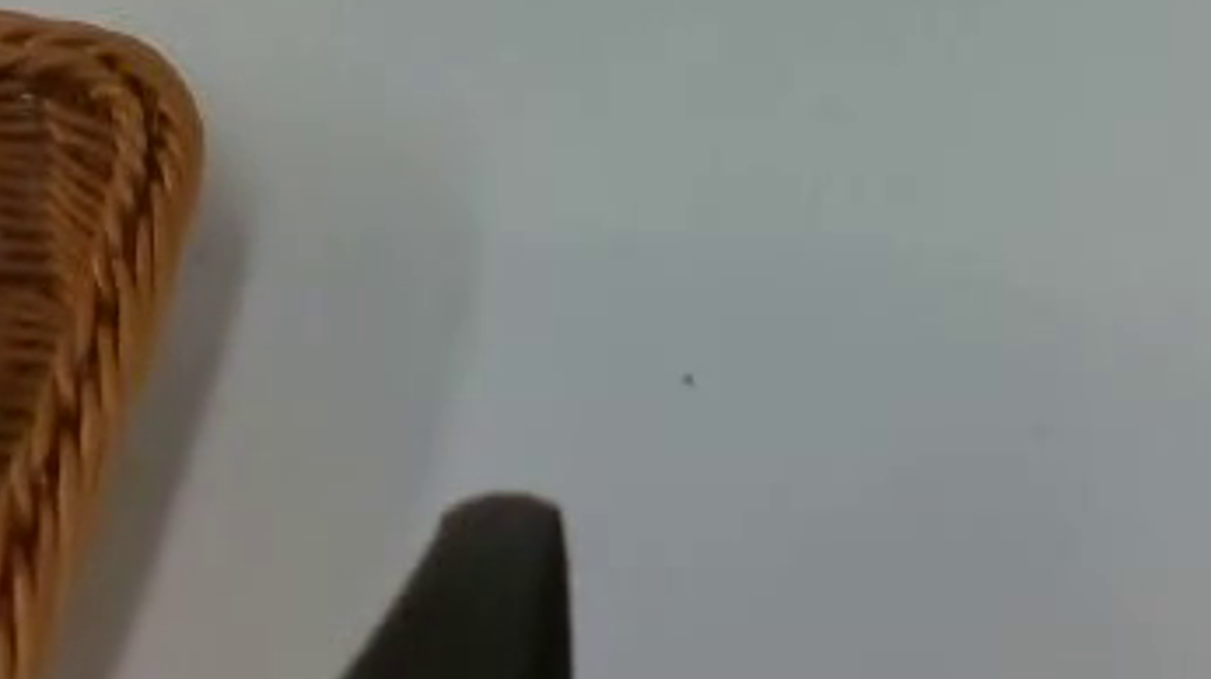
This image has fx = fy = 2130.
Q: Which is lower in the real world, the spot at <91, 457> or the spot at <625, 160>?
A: spot at <625, 160>
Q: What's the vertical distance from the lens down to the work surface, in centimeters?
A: 38
